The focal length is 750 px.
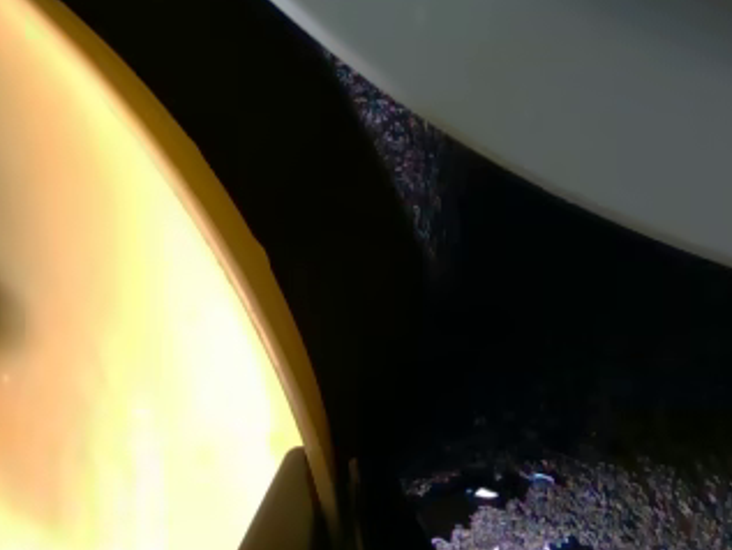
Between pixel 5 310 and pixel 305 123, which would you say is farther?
pixel 5 310

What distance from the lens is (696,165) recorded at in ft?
0.231

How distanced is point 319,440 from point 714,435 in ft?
0.148

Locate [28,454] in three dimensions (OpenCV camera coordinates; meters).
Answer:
(-0.054, 0.029, 0.119)

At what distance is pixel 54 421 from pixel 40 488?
0.014 m

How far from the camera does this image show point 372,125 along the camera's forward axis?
0.086 meters

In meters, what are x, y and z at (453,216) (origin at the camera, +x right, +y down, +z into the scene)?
(0.010, -0.007, 0.088)

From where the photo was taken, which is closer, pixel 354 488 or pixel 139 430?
pixel 354 488

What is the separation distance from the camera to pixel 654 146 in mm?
71

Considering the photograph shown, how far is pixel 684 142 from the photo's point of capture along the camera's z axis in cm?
7.0

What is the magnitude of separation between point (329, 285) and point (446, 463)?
1.10 inches

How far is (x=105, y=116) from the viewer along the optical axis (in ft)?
0.306

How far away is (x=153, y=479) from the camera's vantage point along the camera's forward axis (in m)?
0.111

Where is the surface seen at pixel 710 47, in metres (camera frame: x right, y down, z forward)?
(0.031, -0.021, 0.069)

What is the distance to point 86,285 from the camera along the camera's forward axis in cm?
10.4

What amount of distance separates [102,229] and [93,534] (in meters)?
0.052

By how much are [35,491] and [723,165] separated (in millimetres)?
110

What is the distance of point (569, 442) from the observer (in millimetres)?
94

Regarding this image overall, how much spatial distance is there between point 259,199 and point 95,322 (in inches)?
1.26

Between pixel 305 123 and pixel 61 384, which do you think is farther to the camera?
pixel 61 384

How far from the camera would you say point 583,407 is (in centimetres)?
9.2
